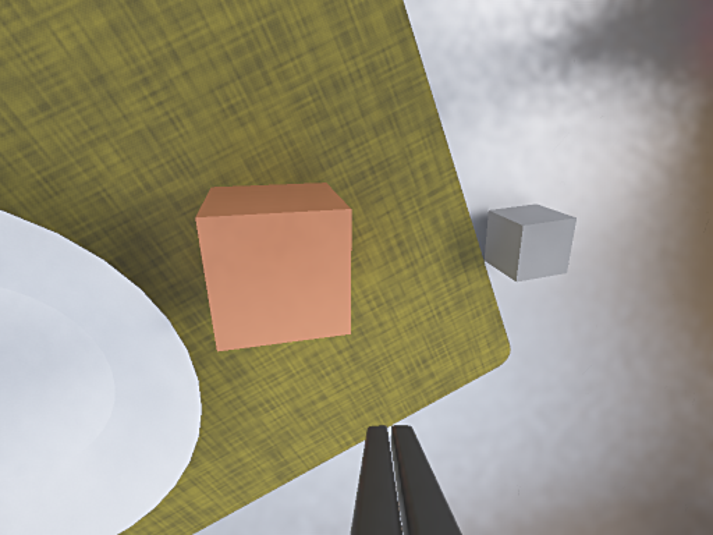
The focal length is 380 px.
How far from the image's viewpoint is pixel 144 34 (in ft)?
0.43

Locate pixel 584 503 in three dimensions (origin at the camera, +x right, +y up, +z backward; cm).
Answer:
(19.1, -19.8, -32.0)

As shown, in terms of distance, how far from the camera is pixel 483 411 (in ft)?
0.81

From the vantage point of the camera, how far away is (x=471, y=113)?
169 millimetres

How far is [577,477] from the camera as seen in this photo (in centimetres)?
30.2

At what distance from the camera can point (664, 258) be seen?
0.765 ft

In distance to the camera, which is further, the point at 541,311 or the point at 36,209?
the point at 541,311

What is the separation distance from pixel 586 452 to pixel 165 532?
0.970ft

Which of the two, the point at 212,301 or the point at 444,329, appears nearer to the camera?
the point at 212,301

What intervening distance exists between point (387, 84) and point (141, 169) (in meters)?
0.10

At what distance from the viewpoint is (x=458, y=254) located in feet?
0.64

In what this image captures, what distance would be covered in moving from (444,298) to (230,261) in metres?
0.12

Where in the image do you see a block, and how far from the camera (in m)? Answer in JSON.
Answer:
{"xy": [276, 264], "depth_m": 0.123}

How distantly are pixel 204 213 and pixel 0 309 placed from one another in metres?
0.10

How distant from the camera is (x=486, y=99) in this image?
0.553ft

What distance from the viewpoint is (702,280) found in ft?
0.82

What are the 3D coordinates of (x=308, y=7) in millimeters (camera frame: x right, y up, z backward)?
(-17, 94, -138)

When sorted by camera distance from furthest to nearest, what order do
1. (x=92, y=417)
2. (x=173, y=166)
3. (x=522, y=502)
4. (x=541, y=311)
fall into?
(x=522, y=502) > (x=541, y=311) > (x=92, y=417) > (x=173, y=166)
